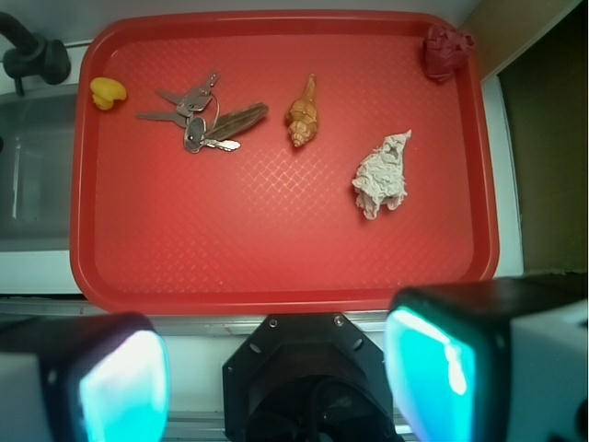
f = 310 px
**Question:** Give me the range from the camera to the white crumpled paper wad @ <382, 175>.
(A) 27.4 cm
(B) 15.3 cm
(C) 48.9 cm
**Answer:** (A)

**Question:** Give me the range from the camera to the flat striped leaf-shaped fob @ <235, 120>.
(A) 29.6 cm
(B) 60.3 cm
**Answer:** (A)

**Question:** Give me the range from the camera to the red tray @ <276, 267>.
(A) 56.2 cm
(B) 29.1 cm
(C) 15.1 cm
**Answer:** (B)

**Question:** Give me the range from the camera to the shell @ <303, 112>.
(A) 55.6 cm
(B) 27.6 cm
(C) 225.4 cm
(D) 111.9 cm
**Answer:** (B)

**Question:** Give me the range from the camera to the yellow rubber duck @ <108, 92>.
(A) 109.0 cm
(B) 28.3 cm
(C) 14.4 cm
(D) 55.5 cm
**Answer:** (B)

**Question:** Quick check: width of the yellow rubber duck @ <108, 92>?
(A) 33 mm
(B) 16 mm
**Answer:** (A)

